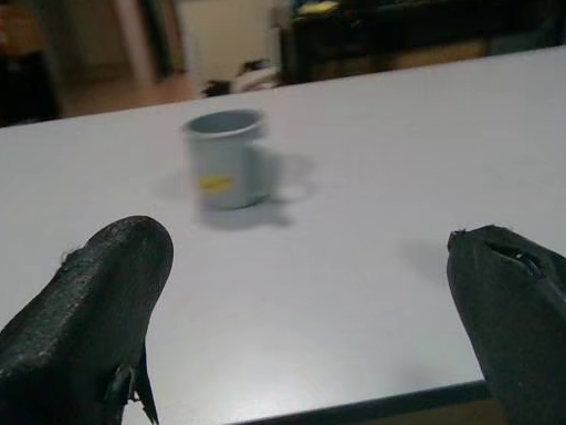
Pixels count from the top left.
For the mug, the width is 6.2 cm.
